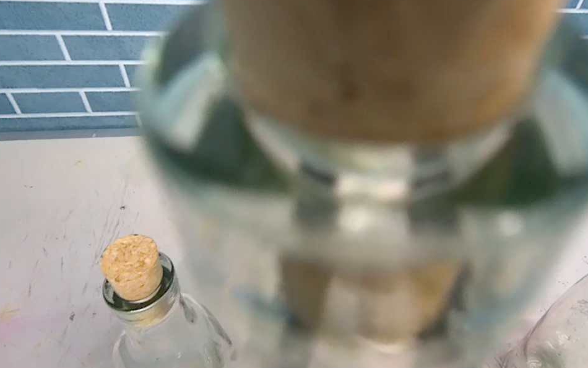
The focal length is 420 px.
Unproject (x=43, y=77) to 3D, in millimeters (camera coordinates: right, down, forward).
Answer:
(-325, -135, 602)

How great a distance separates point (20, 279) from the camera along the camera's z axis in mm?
497

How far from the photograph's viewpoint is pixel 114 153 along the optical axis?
597 millimetres

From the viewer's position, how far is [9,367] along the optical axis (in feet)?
1.454

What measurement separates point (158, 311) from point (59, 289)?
33.7 centimetres

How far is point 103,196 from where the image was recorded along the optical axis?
21.91 inches

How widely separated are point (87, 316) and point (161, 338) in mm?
292

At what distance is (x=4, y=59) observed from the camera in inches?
22.87

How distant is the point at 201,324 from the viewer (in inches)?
9.67

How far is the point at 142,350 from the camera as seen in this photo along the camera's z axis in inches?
8.99

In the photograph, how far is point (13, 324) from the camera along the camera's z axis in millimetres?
467

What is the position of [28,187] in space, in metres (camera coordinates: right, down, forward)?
(-0.319, 0.001, 0.568)

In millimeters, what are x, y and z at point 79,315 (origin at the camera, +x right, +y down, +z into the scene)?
(-213, 124, 471)

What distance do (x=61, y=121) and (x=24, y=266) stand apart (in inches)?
8.97

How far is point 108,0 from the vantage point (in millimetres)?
523
